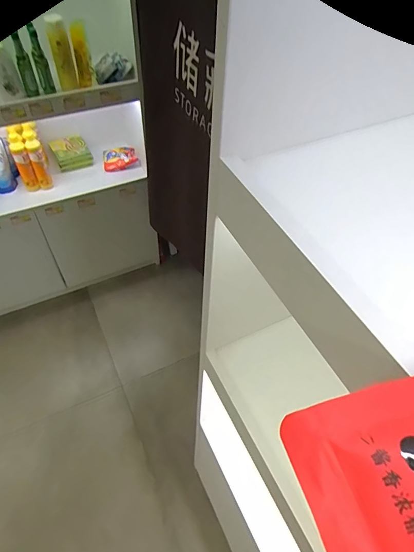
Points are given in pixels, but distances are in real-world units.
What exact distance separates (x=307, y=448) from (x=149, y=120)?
115.2cm

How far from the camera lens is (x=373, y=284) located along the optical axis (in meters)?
0.443

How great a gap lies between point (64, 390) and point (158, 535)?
68.0cm

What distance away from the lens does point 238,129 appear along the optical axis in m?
0.329

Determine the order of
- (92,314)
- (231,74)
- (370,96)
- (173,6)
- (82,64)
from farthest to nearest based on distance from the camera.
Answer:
(92,314)
(82,64)
(173,6)
(370,96)
(231,74)

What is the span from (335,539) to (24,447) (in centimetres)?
165.0

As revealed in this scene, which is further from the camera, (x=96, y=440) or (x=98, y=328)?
(x=98, y=328)

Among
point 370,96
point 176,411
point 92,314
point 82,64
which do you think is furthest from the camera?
point 92,314

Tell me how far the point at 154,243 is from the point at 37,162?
0.693 metres

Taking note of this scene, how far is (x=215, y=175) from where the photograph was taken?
1.188 feet

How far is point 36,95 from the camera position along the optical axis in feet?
3.470

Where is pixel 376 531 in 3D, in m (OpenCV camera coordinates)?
(0.076, 0.114, 0.165)

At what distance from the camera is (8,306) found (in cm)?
176.5

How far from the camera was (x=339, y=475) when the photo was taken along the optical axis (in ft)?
0.581

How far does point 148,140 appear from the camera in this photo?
4.092ft

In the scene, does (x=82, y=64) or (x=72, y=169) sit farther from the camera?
(x=72, y=169)

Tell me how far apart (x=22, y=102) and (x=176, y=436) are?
1.248 m

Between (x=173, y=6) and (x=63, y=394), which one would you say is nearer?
(x=173, y=6)

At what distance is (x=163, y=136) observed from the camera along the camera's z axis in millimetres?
1256

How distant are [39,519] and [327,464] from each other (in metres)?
1.592

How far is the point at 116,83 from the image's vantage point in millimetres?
1204

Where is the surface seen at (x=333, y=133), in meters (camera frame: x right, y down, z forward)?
(0.136, -0.154, 0.400)

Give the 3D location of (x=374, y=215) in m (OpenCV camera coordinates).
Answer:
(0.193, -0.070, 0.426)
